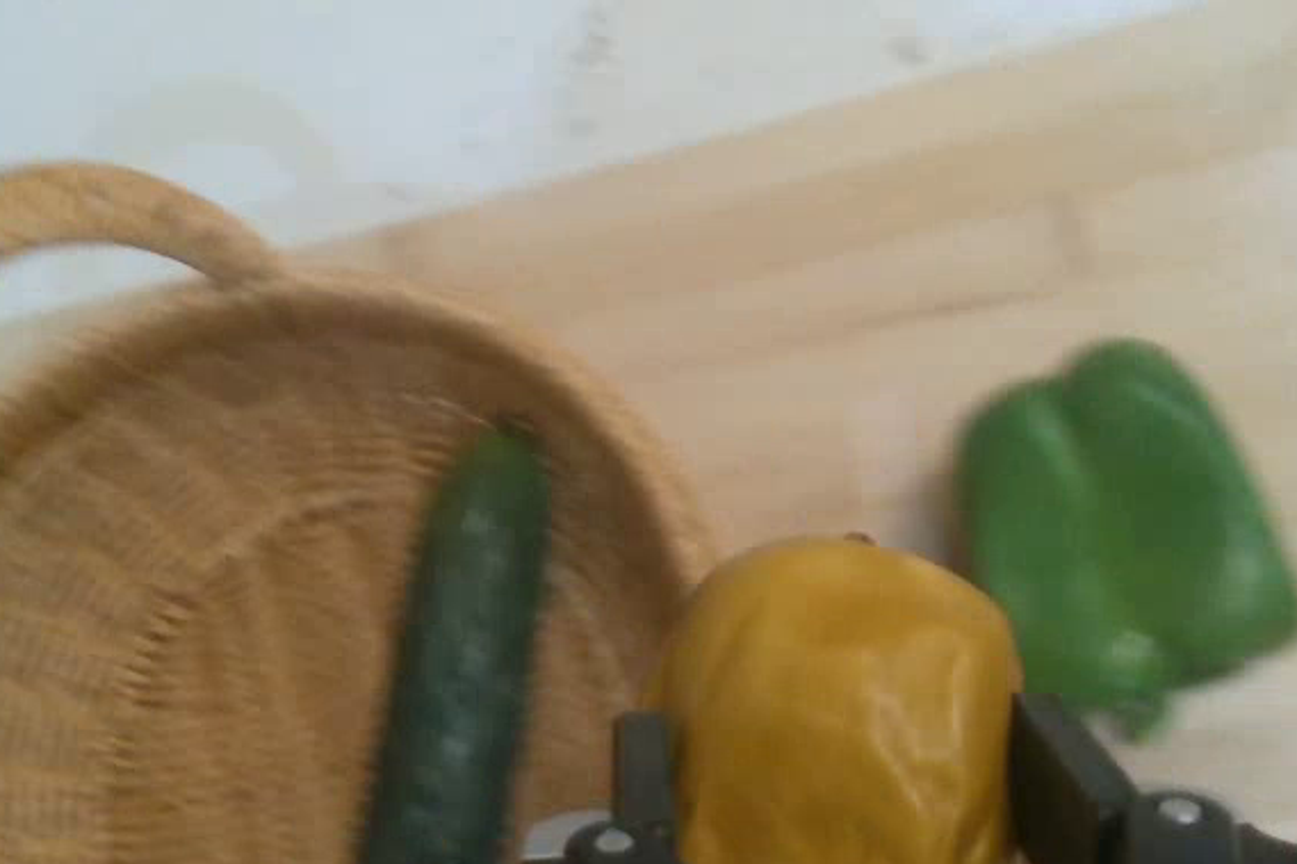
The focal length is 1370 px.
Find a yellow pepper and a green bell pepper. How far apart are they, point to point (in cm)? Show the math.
Yellow pepper: at (833, 685), depth ~ 17.0 cm
Green bell pepper: at (1118, 525), depth ~ 29.3 cm
Difference across the image ~ 8.4 cm
Depth difference = 29.3 - 17.0 = 12.3 cm
Straight-line distance = sqrt(difference across the image**2 + depth difference**2) = sqrt(8.4**2 + 12.3**2) = 14.9 cm
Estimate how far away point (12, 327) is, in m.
0.466
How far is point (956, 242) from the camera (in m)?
0.377
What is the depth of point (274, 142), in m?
0.451
